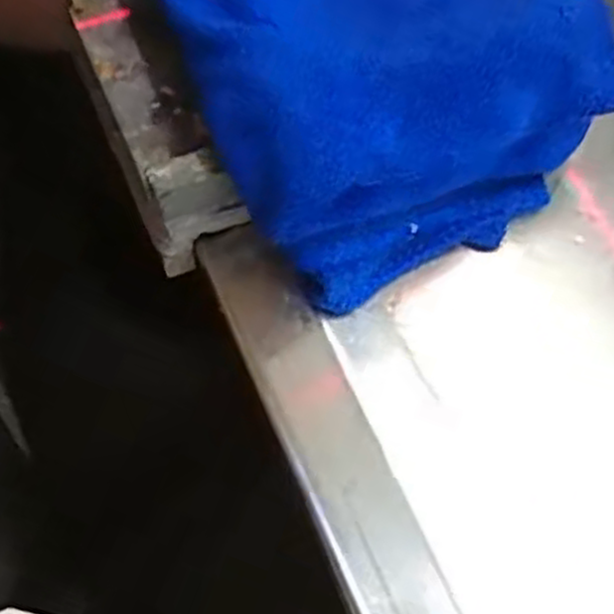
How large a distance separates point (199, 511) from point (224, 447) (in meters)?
0.033

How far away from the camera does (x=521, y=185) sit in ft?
0.782

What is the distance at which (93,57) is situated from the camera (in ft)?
0.813

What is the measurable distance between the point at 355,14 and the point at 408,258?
0.249ft

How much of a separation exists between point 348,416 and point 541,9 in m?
0.127

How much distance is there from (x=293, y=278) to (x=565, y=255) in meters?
0.086

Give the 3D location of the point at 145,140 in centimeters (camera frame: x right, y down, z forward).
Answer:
(-4.8, -4.9, 23.4)

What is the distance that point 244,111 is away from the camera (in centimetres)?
20.0

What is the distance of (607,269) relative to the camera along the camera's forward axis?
24.2cm

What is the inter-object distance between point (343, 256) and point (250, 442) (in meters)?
0.203

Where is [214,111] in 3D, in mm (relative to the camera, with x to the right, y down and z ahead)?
(-24, -50, 204)

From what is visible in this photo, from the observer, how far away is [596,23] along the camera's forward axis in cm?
21.8

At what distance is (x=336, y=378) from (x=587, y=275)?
86mm

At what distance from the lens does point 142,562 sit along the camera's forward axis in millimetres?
384

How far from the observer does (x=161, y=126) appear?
237 mm

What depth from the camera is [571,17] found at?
21.8 cm

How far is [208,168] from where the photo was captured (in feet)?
0.688

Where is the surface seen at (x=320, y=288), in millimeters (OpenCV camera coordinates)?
(4, -5, 223)
